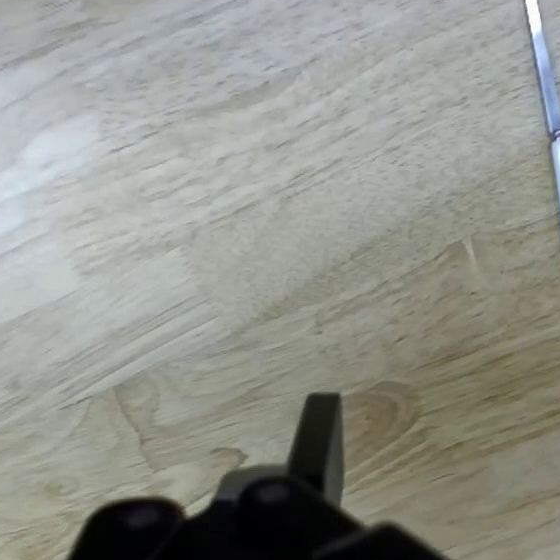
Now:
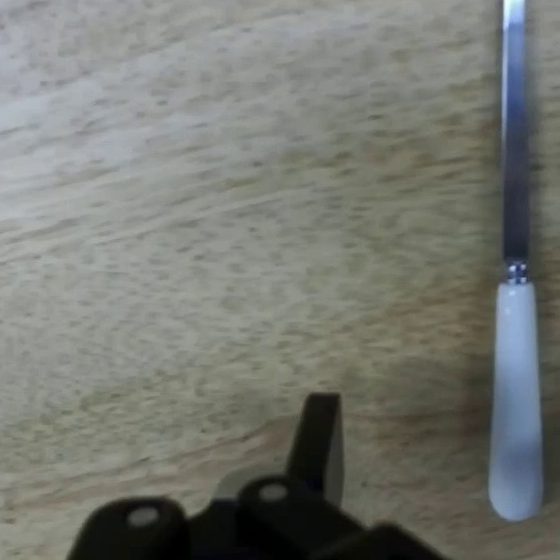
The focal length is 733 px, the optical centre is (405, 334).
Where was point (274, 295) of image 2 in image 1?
[441, 176]
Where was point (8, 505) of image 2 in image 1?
[318, 323]
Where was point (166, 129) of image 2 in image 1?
[379, 104]
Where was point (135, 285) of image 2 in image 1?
[372, 186]
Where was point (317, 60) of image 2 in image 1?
[445, 55]
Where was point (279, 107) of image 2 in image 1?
[430, 81]
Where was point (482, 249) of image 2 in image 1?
[539, 129]
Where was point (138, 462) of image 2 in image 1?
[383, 283]
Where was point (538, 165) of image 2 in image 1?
[558, 82]
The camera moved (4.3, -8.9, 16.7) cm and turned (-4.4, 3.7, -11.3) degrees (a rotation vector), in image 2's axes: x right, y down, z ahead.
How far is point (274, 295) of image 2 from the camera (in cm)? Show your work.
Same point in image 1: (441, 176)
Lens distortion: small
Without the rotation = (441, 176) rotated by (4.4, -3.7, 11.3) degrees = (431, 122)
Disparity in y = 122 - 295 = -173 px
Pixels from centre = 122 - 334 = -212 px
Depth = (focal length * move down - pixels from centre * move ahead) / disparity = (733 * (-8.9) - (-212) * 16.7) / (-173) = (-6523.7 - (-3540.4)) / (-173) = -2983.3 / (-173) = 17.2 cm
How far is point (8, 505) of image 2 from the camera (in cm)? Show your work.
Same point in image 1: (318, 323)
Lens distortion: small
Without the rotation = (318, 323) rotated by (4.4, -3.7, 11.3) degrees = (279, 245)
Disparity in x = 279 - 8 = 271 px
Pixels from centre = 279 - 405 = -126 px
Depth = (focal length * move right - pixels from centre * move ahead) / disparity = (733 * 4.3 - (-126) * 16.7) / 271 = (3151.9 - (-2104.2)) / 271 = 5256.1 / 271 = 19.4 cm
